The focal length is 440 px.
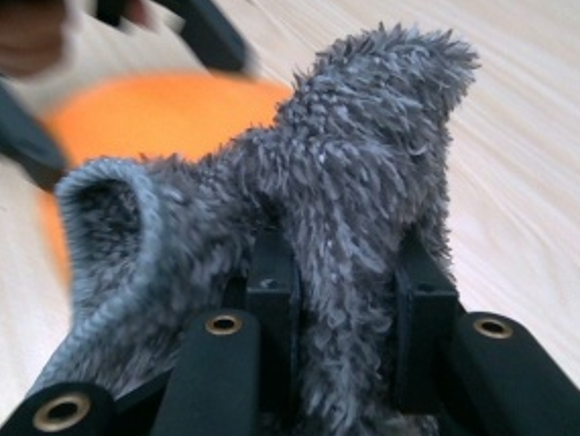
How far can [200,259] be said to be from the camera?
0.299 feet

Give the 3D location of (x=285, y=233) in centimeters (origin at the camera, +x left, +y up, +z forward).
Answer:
(0.1, -0.3, 8.7)

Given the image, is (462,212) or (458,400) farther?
(462,212)

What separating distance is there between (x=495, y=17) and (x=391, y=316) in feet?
1.18

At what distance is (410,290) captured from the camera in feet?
0.24

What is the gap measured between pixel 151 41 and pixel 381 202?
32.1 cm

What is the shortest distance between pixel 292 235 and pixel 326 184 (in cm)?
1.2

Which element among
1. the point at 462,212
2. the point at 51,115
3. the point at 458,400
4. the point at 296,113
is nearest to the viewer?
the point at 458,400

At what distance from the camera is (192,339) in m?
0.07

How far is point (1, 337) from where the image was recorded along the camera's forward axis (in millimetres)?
197

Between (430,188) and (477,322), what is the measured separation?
1.14 inches

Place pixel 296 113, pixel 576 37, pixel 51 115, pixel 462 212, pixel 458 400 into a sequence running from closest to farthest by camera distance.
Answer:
pixel 458 400, pixel 296 113, pixel 462 212, pixel 51 115, pixel 576 37

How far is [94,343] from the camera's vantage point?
92 millimetres

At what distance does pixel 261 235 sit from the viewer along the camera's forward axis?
3.52 inches

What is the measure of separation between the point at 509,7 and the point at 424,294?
1.250 feet

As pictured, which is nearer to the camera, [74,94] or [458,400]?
[458,400]

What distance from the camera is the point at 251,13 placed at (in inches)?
14.43

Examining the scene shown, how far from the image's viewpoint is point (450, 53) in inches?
3.32

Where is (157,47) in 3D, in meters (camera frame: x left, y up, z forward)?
(0.101, 0.130, 0.338)

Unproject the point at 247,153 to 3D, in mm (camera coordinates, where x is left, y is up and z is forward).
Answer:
(9, 13, 92)

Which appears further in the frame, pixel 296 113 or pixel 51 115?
pixel 51 115

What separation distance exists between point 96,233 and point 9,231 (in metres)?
0.16

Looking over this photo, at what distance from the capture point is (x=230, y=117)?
0.28 m
